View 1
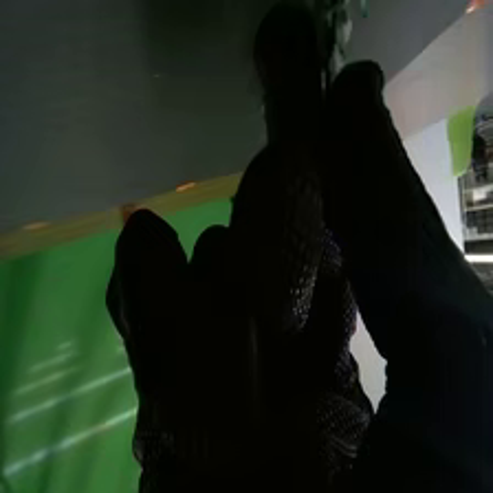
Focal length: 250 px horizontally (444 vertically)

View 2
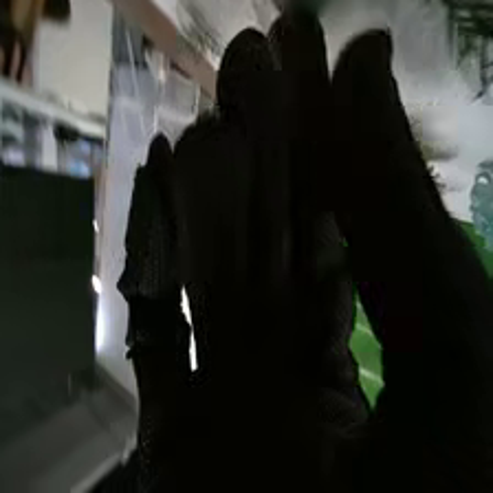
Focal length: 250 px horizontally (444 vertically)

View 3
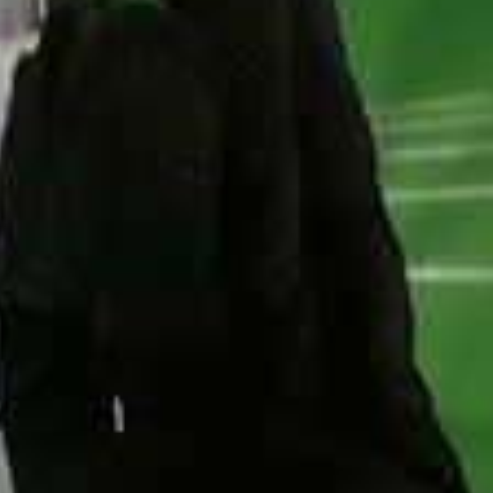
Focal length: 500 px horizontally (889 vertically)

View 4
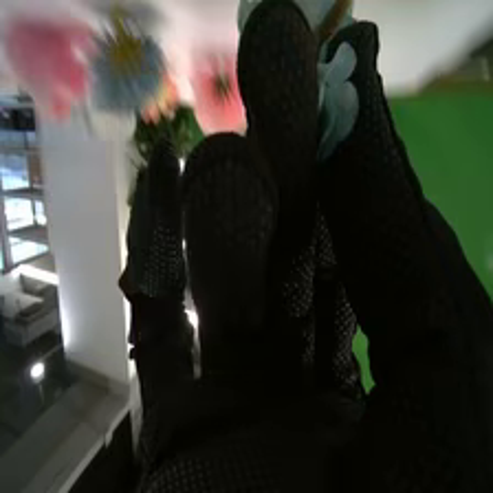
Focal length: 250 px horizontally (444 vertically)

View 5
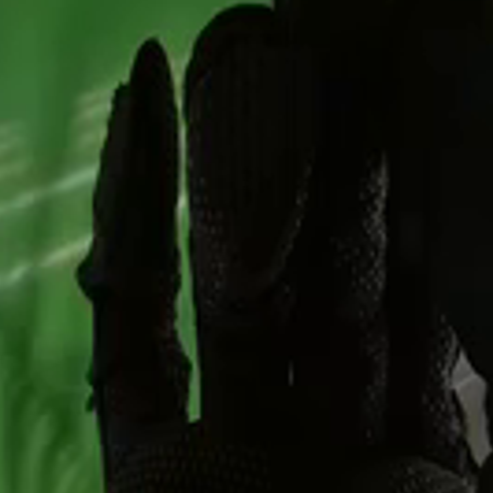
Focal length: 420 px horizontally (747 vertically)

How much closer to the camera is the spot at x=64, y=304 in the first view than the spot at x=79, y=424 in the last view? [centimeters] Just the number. 23.4
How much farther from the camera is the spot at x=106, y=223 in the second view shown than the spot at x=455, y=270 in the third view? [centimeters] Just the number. 198.3
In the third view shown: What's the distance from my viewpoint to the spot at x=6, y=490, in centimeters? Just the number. 311.1
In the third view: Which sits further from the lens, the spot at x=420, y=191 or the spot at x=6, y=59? spot at x=6, y=59
